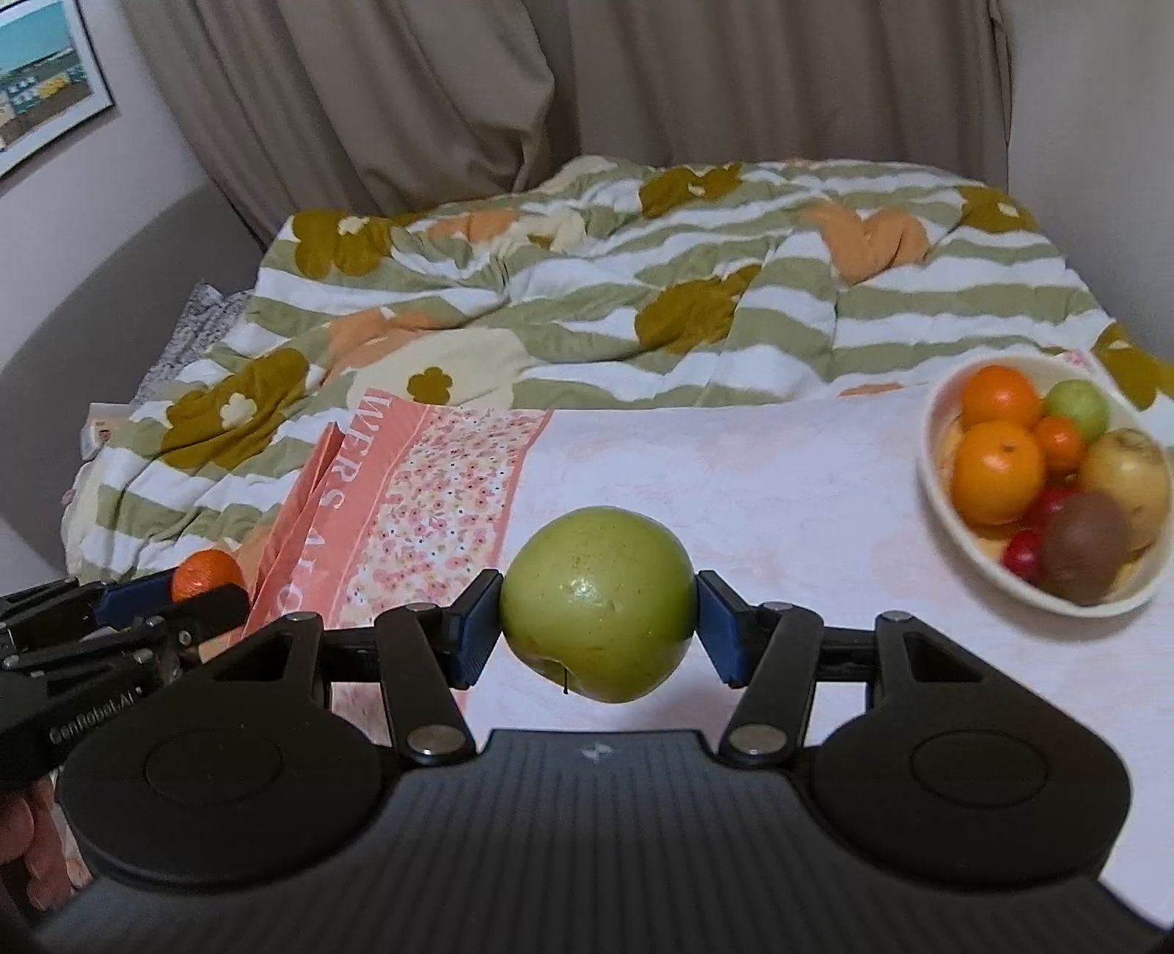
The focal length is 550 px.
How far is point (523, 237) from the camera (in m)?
0.963
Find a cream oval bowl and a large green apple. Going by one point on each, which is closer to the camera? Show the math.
Cream oval bowl: pixel (1045, 372), depth ≈ 28.5 cm
Large green apple: pixel (596, 594), depth ≈ 11.6 cm
Depths: 11.6 < 28.5
Closer: large green apple
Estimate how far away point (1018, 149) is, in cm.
83.8
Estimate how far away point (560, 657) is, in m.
0.115
